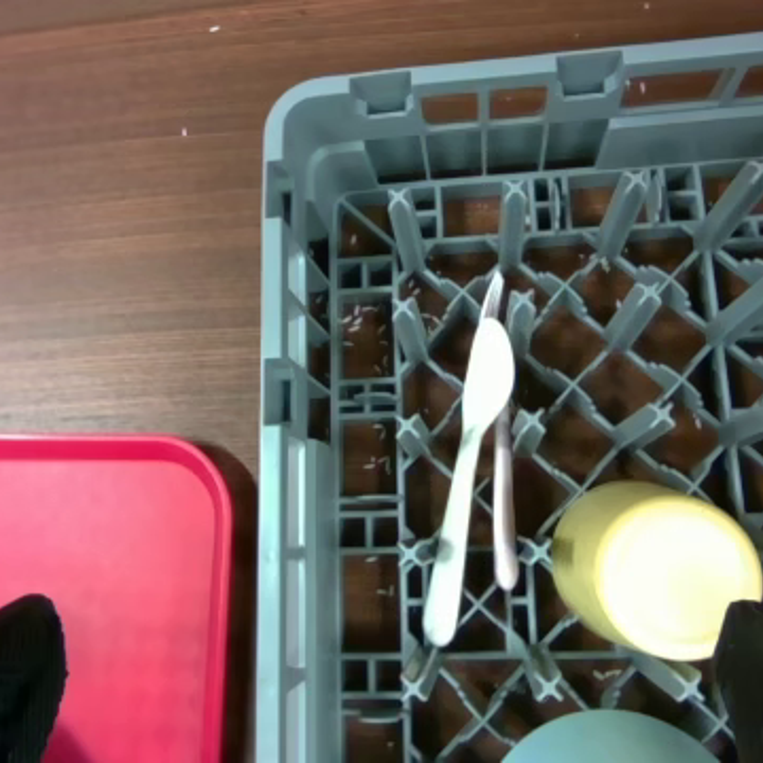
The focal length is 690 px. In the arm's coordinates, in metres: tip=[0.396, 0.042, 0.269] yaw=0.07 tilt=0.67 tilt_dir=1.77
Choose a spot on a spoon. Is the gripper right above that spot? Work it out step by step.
Spoon: at (488, 384)
Spot straight below the gripper: (444, 572)
Offset right in the picture ≈ 0.023 m
Offset up in the picture ≈ 0.087 m
Picture right, in the arm's axes = (cos(yaw), sin(yaw)) = (cos(0.07), sin(0.07)) = (0.998, 0.070)
Picture up, in the arm's axes = (-sin(yaw), cos(yaw)) = (-0.070, 0.998)
Move = offset right × picture right + offset up × picture up = 0.023 × (0.998, 0.070) + 0.087 × (-0.070, 0.998) = (0.017, 0.088) m
New position = tip + move = (0.396, 0.042) + (0.017, 0.088) = (0.413, 0.130) m
Length of the move = √(0.017² + 0.088²) = 0.090 m
Lined up (within 0.02 m)? 0.090 ≥ 0.02, so no
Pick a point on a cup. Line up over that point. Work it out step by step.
Cup: at (653, 552)
Spot straight below the gripper: (444, 572)
Offset right in the picture ≈ 0.076 m
Offset up in the picture ≈ 0.010 m
Picture right, in the arm's axes = (cos(yaw), sin(yaw)) = (cos(0.07), sin(0.07)) = (0.998, 0.070)
Picture up, in the arm's axes = (-sin(yaw), cos(yaw)) = (-0.070, 0.998)
Move = offset right × picture right + offset up × picture up = 0.076 × (0.998, 0.070) + 0.010 × (-0.070, 0.998) = (0.075, 0.015) m
New position = tip + move = (0.396, 0.042) + (0.075, 0.015) = (0.471, 0.057) m
Length of the move = √(0.075² + 0.015²) = 0.076 m
Lined up before moving (within 0.02 m)? 0.076 ≥ 0.02, so no
